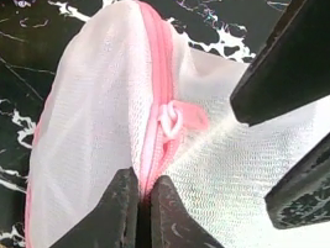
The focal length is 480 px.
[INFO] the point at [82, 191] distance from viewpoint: 17.7 cm
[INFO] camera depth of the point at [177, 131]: 13.9 cm
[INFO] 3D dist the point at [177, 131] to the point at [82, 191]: 5.6 cm
